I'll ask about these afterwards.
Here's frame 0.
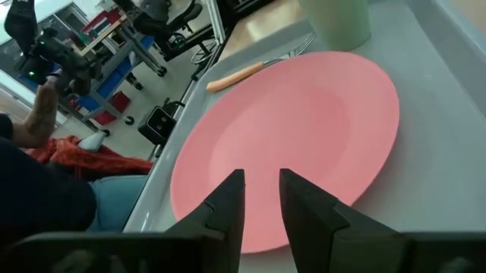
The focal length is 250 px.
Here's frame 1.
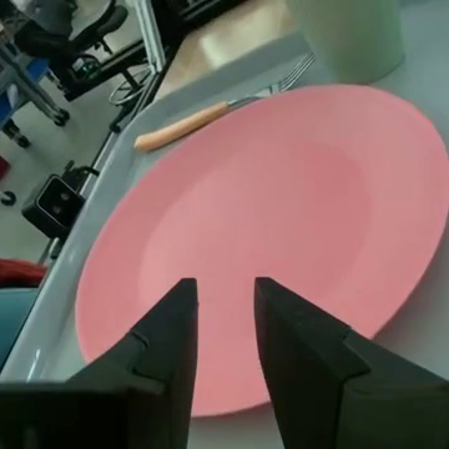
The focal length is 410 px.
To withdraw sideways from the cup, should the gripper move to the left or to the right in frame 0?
left
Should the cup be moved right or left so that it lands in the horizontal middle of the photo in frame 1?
left
